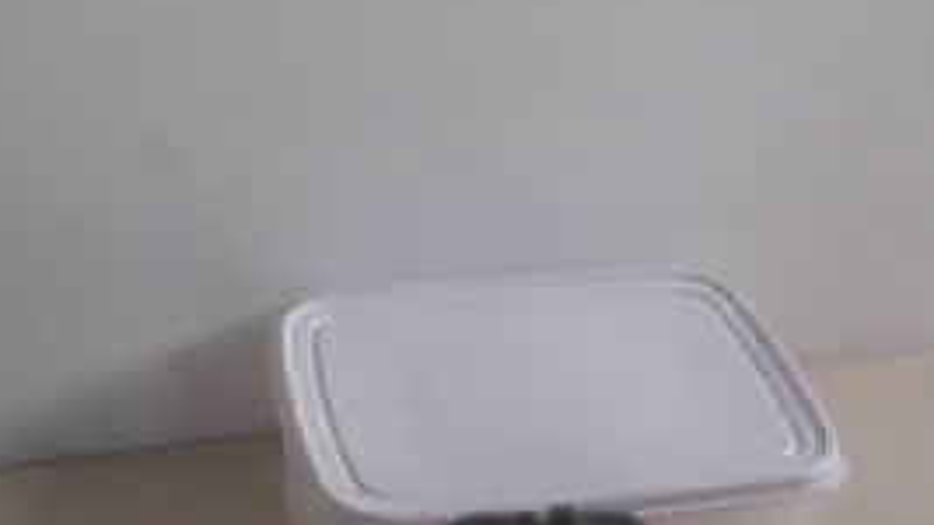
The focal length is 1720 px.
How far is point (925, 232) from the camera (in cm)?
72.1
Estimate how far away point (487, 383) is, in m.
0.616
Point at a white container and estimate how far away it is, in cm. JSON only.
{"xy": [550, 414], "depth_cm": 60.3}
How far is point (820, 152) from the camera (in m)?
0.679
